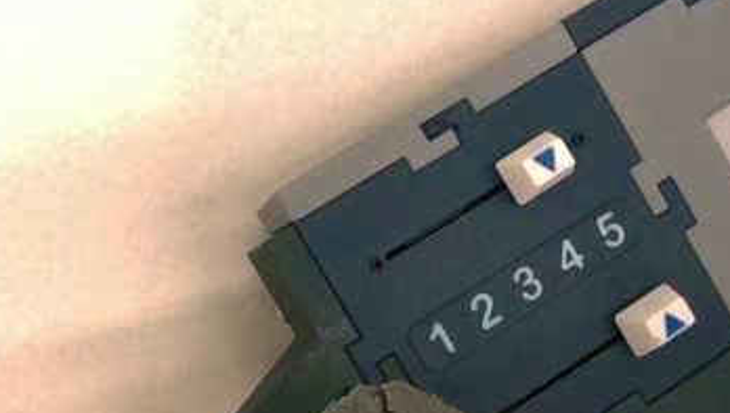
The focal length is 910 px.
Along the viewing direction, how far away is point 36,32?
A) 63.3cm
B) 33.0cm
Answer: B
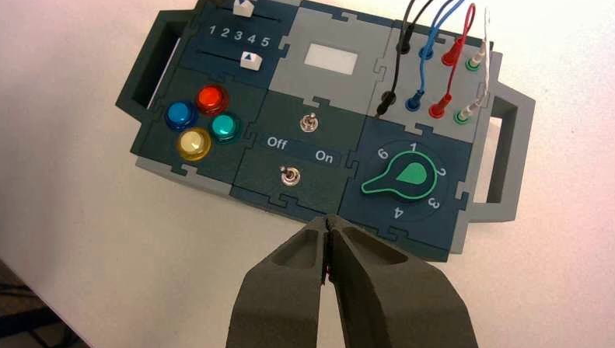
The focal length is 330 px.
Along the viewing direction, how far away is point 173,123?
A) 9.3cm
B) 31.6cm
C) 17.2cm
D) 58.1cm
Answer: B
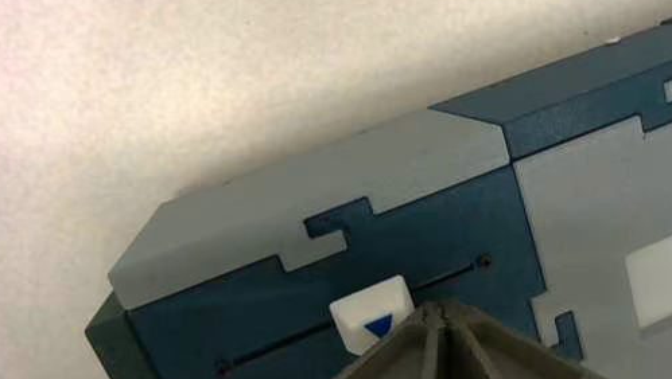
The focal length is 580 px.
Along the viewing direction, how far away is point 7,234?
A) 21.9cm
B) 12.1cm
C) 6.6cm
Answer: A
